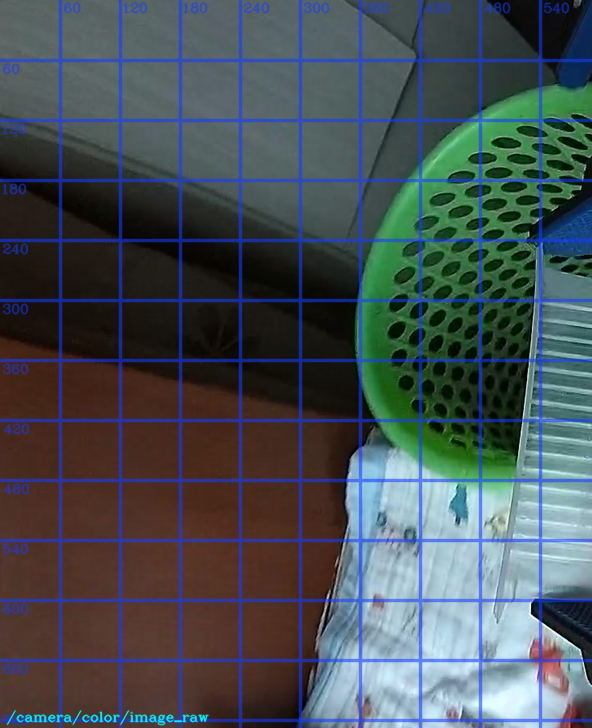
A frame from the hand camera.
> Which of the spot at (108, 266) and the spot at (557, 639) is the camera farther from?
The spot at (108, 266)
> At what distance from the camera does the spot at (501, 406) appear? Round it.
39 cm
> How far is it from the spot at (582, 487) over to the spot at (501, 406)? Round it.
32 cm
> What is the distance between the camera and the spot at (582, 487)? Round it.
9 cm
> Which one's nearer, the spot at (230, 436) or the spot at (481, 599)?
The spot at (481, 599)
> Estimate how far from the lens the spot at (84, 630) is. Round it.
29 cm
